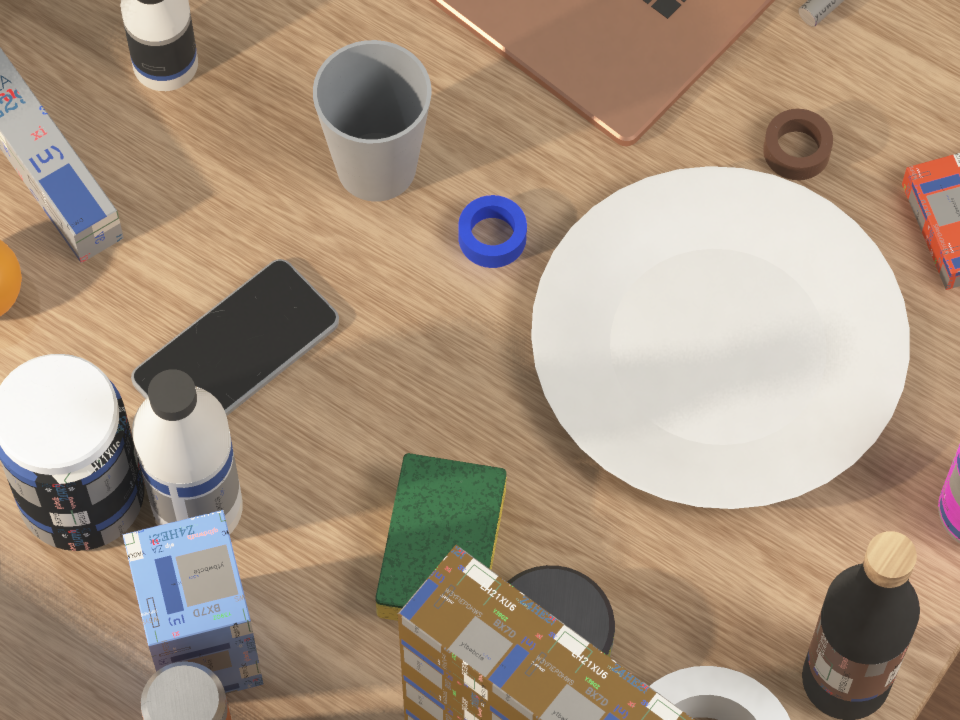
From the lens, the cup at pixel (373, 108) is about 2.1 m away.
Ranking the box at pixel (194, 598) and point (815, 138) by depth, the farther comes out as point (815, 138).
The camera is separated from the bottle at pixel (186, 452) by 1.9 m.
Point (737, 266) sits 2.1 m from the camera.
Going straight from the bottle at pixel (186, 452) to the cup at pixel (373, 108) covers 0.4 m.
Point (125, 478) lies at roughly 1.9 m from the camera.
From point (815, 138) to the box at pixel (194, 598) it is 0.6 m.
